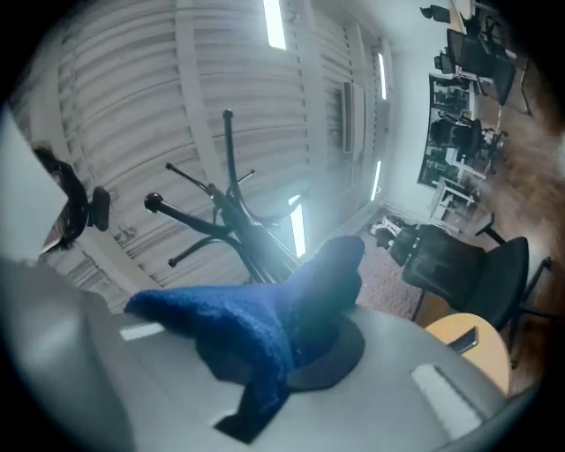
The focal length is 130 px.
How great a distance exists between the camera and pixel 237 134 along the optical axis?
4.750ft

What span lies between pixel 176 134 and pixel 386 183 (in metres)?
5.58

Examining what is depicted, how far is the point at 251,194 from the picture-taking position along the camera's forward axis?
6.441ft

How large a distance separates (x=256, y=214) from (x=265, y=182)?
53.6 cm

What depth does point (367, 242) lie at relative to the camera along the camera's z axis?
3.49 m

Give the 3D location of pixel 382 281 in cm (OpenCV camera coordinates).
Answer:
(223.2, 133.1, 251.1)

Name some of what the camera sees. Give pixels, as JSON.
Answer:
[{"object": "cloth", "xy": [256, 327]}]

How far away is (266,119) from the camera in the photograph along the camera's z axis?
1.55 m

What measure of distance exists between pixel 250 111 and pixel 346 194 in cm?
322.0

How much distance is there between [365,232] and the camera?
3.81m

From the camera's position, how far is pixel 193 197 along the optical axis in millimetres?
1479

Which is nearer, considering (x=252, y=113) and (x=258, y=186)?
(x=252, y=113)

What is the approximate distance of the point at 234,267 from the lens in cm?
235.7

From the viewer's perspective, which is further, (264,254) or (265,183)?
(265,183)

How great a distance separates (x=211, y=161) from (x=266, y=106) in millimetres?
1090

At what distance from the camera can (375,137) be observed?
3390 mm

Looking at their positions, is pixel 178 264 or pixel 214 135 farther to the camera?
pixel 178 264

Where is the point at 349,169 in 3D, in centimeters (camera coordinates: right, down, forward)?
(169.6, -141.5, 320.5)
